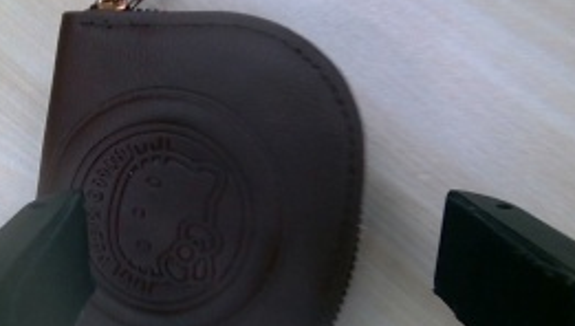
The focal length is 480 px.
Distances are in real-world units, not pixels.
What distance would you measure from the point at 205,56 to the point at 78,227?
0.050 metres

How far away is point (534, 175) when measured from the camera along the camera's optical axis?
13.6 centimetres

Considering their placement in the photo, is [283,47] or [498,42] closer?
[283,47]

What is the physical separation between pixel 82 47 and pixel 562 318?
0.112 meters

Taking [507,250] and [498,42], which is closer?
[507,250]

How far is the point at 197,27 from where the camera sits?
0.113m

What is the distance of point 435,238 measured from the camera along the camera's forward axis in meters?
0.141

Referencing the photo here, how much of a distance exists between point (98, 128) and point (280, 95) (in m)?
0.047

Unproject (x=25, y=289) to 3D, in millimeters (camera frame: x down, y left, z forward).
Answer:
(18, 38, 64)

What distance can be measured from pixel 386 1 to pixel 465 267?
0.243 ft

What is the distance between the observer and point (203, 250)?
11.7 cm

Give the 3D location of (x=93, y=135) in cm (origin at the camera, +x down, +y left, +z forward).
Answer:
(-0.7, 4.9, 11.7)

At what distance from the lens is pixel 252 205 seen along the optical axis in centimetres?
11.5

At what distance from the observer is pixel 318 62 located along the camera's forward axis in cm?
11.2

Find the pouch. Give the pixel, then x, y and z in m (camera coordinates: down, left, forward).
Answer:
[205, 243], at (0.020, 0.020, 0.117)

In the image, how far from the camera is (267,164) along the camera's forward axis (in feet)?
0.374

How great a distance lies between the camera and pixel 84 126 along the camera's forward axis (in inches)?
4.62

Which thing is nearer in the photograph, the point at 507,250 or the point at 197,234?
the point at 507,250
